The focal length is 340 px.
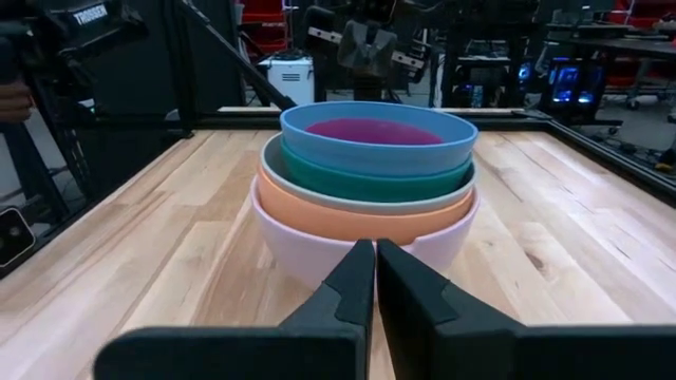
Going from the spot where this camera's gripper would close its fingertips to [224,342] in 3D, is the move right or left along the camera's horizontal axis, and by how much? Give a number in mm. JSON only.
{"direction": "left", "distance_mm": 22}

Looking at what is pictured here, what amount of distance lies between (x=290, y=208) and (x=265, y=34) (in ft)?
12.06

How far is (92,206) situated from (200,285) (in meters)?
0.23

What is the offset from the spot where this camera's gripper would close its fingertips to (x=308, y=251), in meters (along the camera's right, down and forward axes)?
(-0.030, 0.019, 0.109)

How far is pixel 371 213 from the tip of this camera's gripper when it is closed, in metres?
0.10

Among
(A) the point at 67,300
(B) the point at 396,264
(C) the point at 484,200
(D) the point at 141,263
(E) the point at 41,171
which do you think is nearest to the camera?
(B) the point at 396,264

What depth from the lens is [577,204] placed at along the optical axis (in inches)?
17.13

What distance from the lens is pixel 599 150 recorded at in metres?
0.56

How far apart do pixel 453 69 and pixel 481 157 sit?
2138mm

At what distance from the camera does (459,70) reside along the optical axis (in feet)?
8.09

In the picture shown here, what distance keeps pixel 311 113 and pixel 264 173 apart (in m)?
0.09

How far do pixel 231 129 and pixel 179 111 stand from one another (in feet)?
0.35

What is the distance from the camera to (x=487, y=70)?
96.85 inches

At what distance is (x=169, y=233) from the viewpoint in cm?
37.4

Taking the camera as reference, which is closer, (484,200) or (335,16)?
(484,200)

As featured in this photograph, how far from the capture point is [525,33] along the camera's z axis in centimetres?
221.8

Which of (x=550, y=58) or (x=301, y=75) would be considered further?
(x=550, y=58)

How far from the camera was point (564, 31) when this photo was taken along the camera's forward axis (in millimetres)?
3157

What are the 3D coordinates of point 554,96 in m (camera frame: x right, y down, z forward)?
(2.121, -0.952, 3.368)

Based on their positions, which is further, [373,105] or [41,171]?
[41,171]

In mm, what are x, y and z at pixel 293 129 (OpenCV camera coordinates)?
(-31, -42, 228)

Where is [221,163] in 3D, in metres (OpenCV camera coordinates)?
(-0.192, -0.047, 0.551)

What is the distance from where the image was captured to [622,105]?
4.11 metres

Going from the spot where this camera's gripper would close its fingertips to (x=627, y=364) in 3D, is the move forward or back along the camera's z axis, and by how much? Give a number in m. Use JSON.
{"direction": "back", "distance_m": 0.074}

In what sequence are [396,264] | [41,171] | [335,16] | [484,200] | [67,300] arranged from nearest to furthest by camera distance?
[396,264], [67,300], [484,200], [335,16], [41,171]

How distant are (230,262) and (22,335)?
15.8 centimetres

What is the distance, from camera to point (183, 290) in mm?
298
